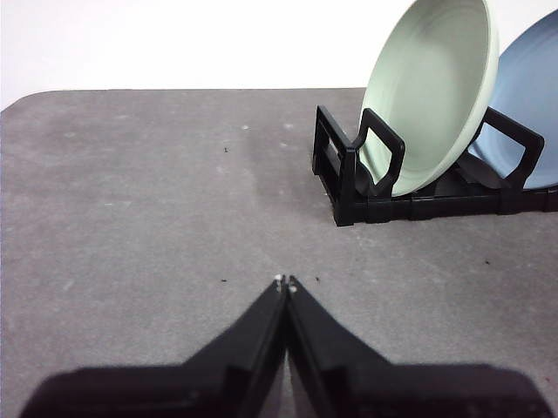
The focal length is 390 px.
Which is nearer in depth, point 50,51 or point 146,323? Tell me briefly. Going with point 146,323.
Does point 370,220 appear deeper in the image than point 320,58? No
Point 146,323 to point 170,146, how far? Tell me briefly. 29 centimeters
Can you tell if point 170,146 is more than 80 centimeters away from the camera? No
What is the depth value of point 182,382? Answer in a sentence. It's roughly 5 centimeters from the lens.
